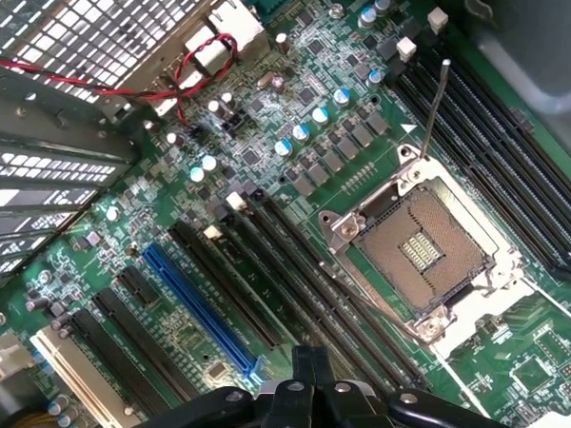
Pixel (410,127) is at a depth of 20.5 cm.
The distance between the camera and the bare CPU socket near (419,253) comes out to 20.9 cm.
The real-world distance between pixel (39,215) and the bare CPU socket near (419,253) is approximately 20.2 cm.
